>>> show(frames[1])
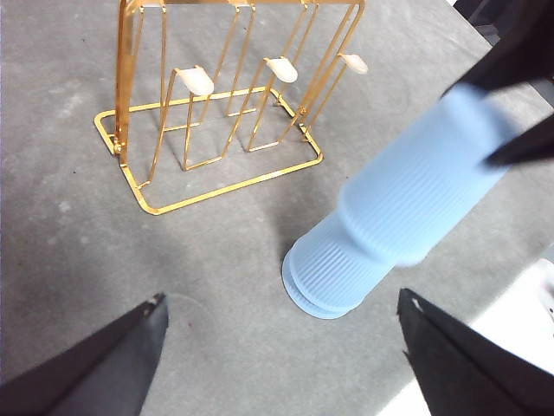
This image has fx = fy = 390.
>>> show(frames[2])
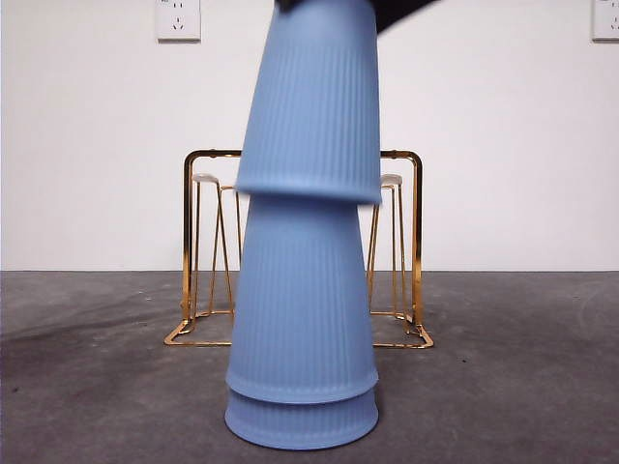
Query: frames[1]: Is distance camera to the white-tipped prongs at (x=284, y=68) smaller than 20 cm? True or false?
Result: false
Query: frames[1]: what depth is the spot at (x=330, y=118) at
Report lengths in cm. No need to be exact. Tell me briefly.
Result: About 55 cm.
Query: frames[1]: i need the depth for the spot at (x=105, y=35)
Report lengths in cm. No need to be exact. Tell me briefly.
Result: Maybe 47 cm.
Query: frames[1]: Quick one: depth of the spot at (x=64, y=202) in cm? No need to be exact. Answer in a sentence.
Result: The spot at (x=64, y=202) sits about 35 cm away.
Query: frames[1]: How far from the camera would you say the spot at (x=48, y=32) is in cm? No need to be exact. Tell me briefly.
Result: 44 cm.
